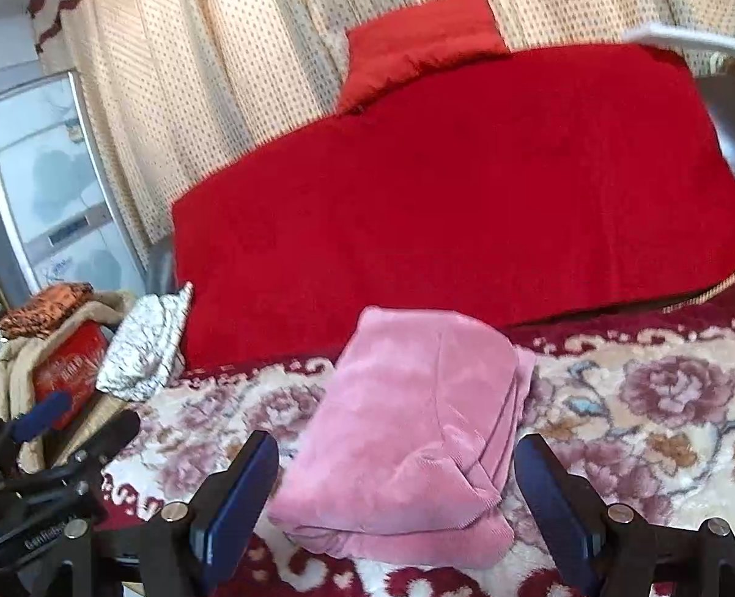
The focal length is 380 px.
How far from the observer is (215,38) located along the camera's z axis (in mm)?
931

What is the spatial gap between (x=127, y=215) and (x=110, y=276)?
262 mm

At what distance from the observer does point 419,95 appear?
2.254 ft

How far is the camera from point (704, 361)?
0.31 m

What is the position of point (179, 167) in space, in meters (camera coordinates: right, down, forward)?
(-0.684, -0.488, 1.188)

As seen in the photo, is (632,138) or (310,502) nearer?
(310,502)

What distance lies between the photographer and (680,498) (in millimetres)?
190

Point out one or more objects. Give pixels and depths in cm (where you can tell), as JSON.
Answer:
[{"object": "floral blanket", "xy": [691, 422], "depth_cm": 24.8}, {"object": "pink corduroy garment", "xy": [416, 434], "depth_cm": 28.5}, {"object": "red pillow", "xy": [422, 43], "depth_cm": 70.5}, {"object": "red blanket", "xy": [465, 190], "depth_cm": 63.2}, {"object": "cluttered side stand", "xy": [49, 355]}, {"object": "silver patterned cloth", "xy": [147, 349], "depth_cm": 85.4}]

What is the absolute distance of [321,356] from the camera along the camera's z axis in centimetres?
65.7

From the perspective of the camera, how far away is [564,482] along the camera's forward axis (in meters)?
0.08

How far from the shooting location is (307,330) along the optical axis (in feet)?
2.44

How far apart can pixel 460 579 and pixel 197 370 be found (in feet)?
2.72

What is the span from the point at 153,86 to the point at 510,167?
1.25 metres

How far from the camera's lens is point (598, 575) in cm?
5.2

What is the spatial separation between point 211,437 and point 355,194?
526 mm

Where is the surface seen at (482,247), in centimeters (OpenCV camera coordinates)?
(19.1, -8.8, 60.4)

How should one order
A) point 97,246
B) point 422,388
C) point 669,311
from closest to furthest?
point 422,388 < point 669,311 < point 97,246

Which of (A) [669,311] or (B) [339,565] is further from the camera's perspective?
(A) [669,311]
